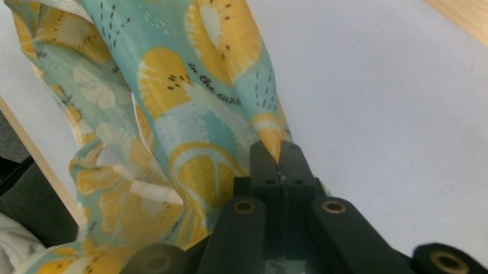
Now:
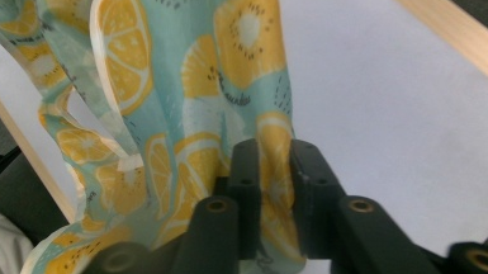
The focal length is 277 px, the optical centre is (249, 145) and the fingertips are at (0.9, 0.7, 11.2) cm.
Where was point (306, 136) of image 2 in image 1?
[314, 135]
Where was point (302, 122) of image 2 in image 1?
[310, 121]
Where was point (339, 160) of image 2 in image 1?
[351, 160]
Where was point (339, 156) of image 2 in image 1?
[350, 156]
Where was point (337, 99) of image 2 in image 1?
[347, 96]
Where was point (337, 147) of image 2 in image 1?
[349, 147]
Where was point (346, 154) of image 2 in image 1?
[359, 153]
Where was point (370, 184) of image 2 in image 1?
[385, 185]
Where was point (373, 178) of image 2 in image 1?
[388, 178]
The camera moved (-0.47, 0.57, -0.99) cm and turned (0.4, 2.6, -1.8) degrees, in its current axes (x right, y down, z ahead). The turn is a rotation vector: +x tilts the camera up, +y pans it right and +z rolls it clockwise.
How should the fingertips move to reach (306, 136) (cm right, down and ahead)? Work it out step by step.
In image 1: (314, 135)
Lens distortion: small
Corrected for the turn = (314, 135) rotated by (-0.4, -2.6, 1.8) degrees = (301, 139)
Disparity in x = 301 - 306 = -5 px, too small to triangulate
Depth ≈ 34.6 cm
Right of the camera = (x - centre x) · depth / focal length = (306 - 249) · 34.6 / 277 = 7.1 cm
Down from the camera = (y - centre y) · depth / focal length = (136 - 145) · 34.6 / 277 = -1.1 cm
Offset = (right, down, depth) - fingertips = (7.1, -1.1, 34.6) - (0.9, 0.7, 11.2) = (6.2, -1.8, 23.4) cm
If I closed now, would that point be between the fingertips? no
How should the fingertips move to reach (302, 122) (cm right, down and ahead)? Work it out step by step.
In image 1: (310, 121)
Lens distortion: small
Corrected for the turn = (310, 121) rotated by (-0.4, -2.6, 1.8) degrees = (298, 125)
Disparity in x = 298 - 302 = -4 px, too small to triangulate
Depth ≈ 35.0 cm
Right of the camera = (x - centre x) · depth / focal length = (302 - 249) · 35.0 / 277 = 6.7 cm
Down from the camera = (y - centre y) · depth / focal length = (122 - 145) · 35.0 / 277 = -2.9 cm
Offset = (right, down, depth) - fingertips = (6.7, -2.9, 35.0) - (0.9, 0.7, 11.2) = (5.8, -3.6, 23.8) cm
If I closed now, would that point be between the fingertips? no
